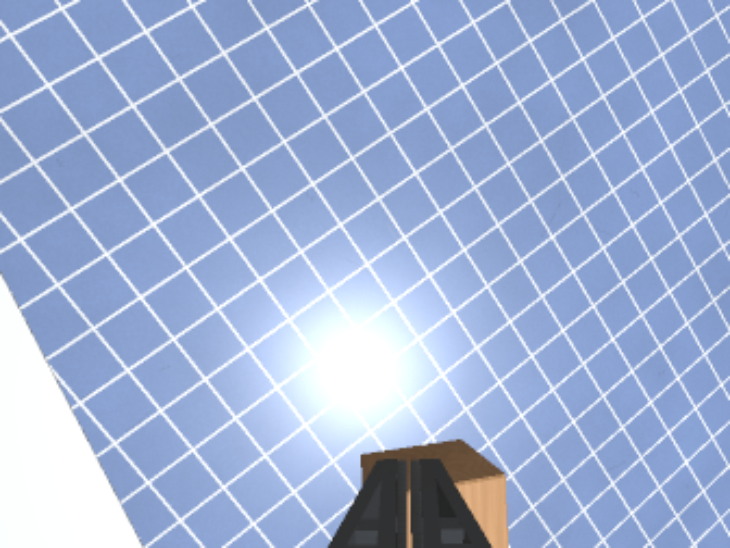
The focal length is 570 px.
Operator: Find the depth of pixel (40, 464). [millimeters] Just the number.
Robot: 136
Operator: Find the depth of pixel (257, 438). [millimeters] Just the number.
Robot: 146
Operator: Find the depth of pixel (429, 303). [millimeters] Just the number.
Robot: 155
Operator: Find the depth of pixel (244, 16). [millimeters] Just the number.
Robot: 144
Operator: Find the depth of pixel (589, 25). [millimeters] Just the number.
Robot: 164
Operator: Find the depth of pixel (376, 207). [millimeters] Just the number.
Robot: 152
